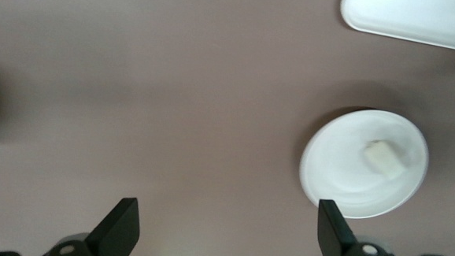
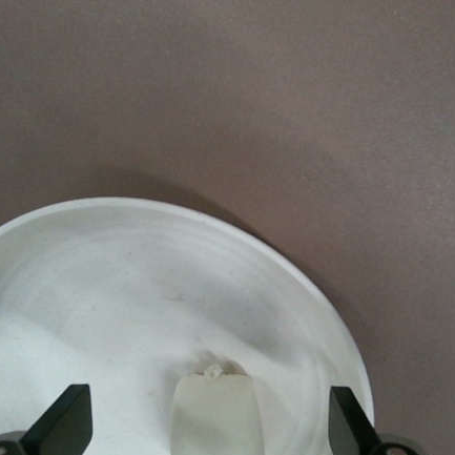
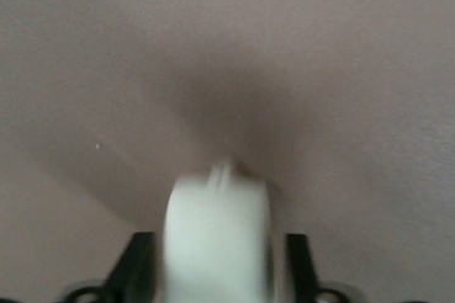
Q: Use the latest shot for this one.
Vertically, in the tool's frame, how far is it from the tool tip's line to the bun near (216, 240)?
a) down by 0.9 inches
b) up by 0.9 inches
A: b) up by 0.9 inches
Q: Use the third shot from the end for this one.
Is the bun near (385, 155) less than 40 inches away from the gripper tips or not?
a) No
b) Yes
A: b) Yes
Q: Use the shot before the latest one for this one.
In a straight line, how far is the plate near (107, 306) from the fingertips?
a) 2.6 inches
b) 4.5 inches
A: a) 2.6 inches
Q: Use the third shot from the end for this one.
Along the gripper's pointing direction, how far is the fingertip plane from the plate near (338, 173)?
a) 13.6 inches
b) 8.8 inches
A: a) 13.6 inches
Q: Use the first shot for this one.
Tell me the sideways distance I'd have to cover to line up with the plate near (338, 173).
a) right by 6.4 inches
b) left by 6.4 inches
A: a) right by 6.4 inches
